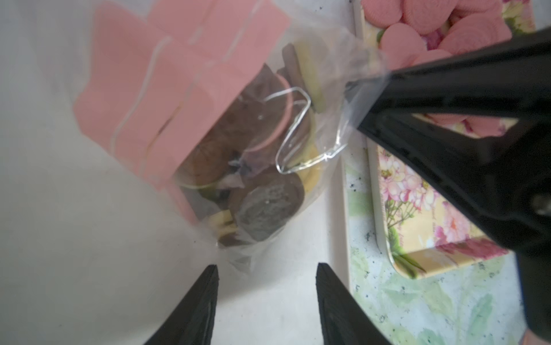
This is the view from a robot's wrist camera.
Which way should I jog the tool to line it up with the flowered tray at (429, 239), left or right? With respect to the fingers, the flowered tray at (429, 239) is located on the right.
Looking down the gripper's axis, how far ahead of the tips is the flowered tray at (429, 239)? For the fingertips to be even with the flowered tray at (429, 239), the arm must advance 2.1 in.
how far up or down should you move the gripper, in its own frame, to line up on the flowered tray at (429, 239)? The TCP, moving up or down in gripper coordinates to center on the flowered tray at (429, 239), needs to go 1.2 in down.
